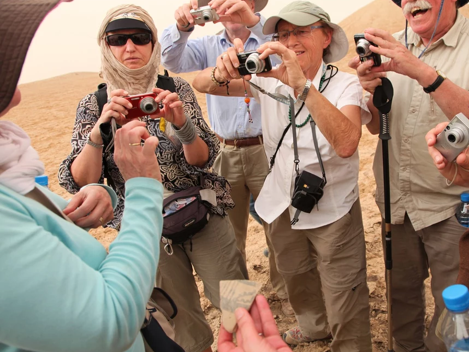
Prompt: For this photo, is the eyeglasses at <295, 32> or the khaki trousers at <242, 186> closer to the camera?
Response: eyeglasses

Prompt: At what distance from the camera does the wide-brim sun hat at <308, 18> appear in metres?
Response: 2.03

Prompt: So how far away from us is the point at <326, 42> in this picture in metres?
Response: 2.15

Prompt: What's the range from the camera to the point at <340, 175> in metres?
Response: 2.06

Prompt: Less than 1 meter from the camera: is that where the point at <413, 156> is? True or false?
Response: false

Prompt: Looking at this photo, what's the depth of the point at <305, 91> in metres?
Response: 1.92

